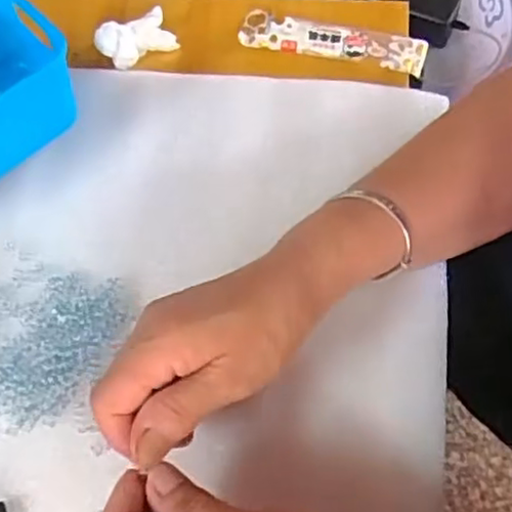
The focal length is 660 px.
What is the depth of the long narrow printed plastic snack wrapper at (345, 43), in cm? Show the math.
Endpoints: (240, 27), (425, 60)
True size ~ 13.4 cm
Apparent size = sqrt((425 - 240)**2 + (60 - 27)**2) = 188 px
Distance from the camera = focal length * true size / apparent size = 660 * 13.4 / 188 = 47.0 cm
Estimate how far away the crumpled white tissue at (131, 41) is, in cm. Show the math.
Endpoints: (95, 48), (163, 21)
True size ~ 5.3 cm
Apparent size = sqrt((163 - 95)**2 + (48 - 21)**2) = 73 px
Distance from the camera = focal length * true size / apparent size = 660 * 5.3 / 73 = 47.9 cm
